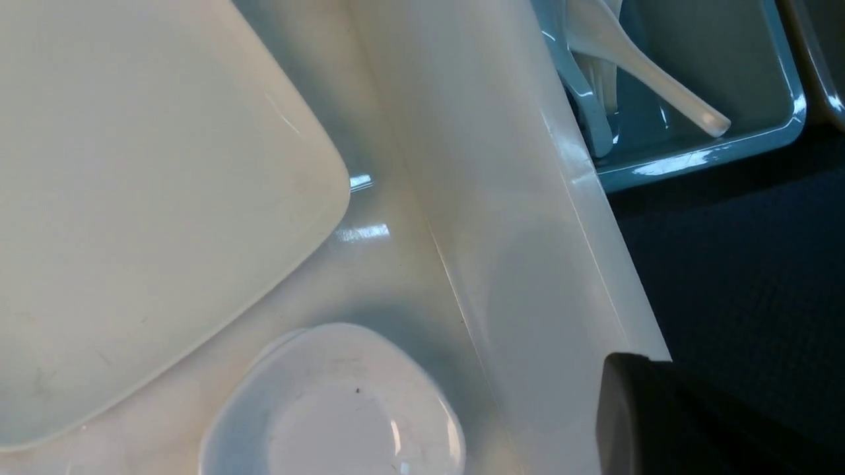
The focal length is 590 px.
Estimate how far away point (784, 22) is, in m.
0.432
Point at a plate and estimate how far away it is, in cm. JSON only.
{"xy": [335, 410], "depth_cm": 33.6}
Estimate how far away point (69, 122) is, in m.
0.326
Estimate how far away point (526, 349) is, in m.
0.330
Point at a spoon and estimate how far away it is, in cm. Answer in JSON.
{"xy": [597, 38], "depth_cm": 41.4}
